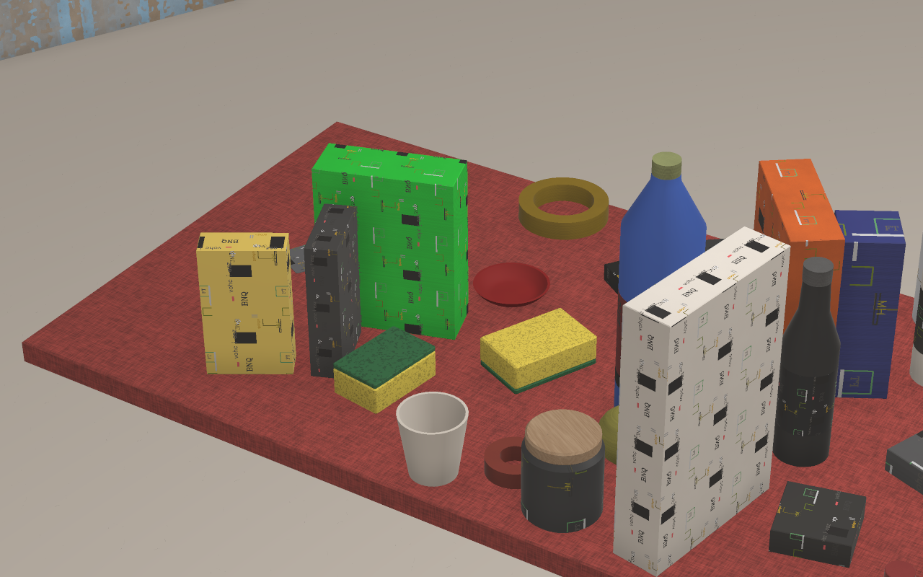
The estimated depth of the bowl located at 511,284 from the camera is 2.52 metres.
The estimated depth of point 817,455 from the camera is 2.22 metres.
The estimated depth of the bottle located at 807,372 from the camera is 2.16 metres.
The estimated depth of the box located at 246,303 from the camera is 2.32 metres.
The estimated depth of point 376,380 from the camera is 2.30 metres.
The estimated depth of point 435,567 from the camera is 3.43 metres.
In this image, the depth of point 565,363 is roughly 2.36 metres.
